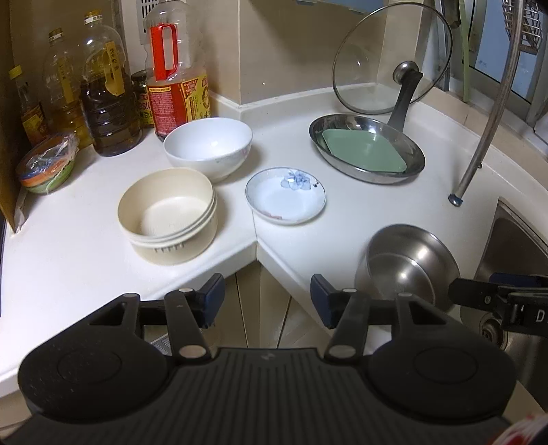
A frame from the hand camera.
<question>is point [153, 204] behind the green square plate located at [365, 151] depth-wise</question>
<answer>no</answer>
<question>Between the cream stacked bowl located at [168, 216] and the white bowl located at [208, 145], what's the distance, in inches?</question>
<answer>approx. 5.2 inches</answer>
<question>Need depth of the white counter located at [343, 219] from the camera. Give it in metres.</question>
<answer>approx. 0.320 metres</answer>
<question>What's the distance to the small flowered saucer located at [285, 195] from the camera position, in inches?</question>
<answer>approx. 13.6 inches</answer>
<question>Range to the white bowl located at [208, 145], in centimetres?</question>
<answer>approx. 38.1 centimetres</answer>
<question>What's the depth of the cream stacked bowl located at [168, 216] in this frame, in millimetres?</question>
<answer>approx. 316 millimetres</answer>
